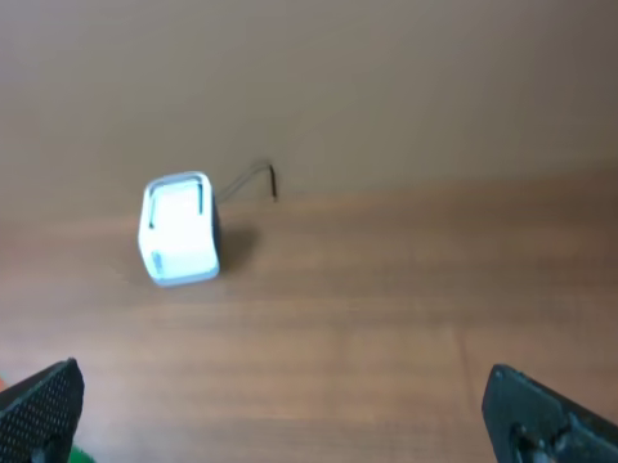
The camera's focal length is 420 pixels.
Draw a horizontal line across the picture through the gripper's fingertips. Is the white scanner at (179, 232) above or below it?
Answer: above
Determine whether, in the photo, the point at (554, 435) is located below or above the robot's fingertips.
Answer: below
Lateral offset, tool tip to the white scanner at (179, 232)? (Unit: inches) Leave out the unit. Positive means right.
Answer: -5.0
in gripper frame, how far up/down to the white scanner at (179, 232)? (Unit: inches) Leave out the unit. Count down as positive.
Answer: 5.5
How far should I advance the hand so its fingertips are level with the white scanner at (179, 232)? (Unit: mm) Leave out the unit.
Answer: 382
